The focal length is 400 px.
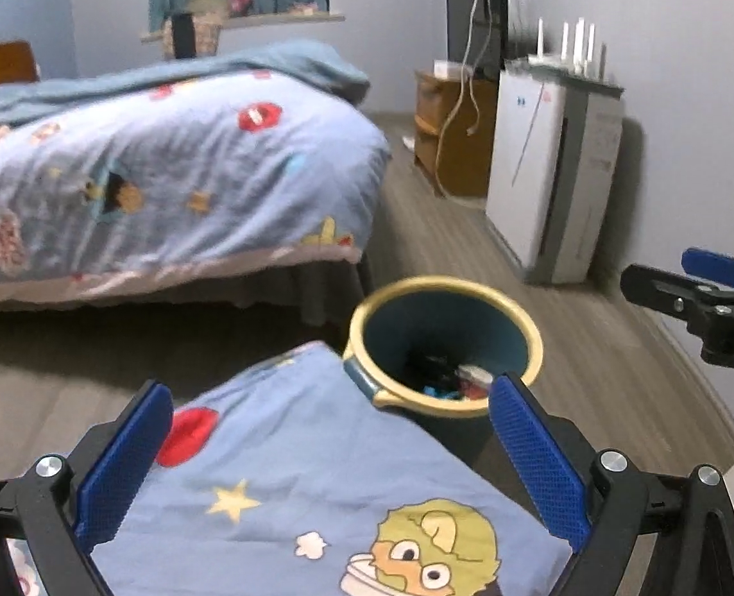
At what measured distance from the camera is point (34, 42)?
1.618m

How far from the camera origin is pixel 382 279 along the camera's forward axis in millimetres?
1095

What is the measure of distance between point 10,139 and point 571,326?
1539 mm

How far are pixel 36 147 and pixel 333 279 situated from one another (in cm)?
71.9

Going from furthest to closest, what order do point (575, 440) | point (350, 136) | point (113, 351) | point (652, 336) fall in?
point (652, 336) > point (113, 351) > point (350, 136) > point (575, 440)

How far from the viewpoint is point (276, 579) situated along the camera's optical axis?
0.281 metres

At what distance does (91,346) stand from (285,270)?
0.565 meters

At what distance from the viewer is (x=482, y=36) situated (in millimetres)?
1232

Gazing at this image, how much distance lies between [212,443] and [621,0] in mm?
1390

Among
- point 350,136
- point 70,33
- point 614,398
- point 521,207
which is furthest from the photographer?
point 70,33

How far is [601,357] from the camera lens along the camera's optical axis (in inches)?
33.12

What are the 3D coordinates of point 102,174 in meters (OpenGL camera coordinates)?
(-0.490, 0.225, -0.588)

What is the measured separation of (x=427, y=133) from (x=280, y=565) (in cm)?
166.8

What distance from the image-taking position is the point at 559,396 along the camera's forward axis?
2.462 ft

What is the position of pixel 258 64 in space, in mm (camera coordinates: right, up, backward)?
(-225, 496, -712)

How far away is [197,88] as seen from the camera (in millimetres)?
655

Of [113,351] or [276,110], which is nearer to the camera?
[276,110]

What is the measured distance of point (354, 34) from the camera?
8.363ft

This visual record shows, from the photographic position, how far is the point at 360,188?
0.541 meters

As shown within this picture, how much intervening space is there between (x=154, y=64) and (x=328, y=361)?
10.567 ft

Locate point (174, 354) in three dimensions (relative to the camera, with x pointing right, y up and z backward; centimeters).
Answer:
(-43.0, -13.4, -81.2)

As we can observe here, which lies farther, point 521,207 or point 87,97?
point 521,207
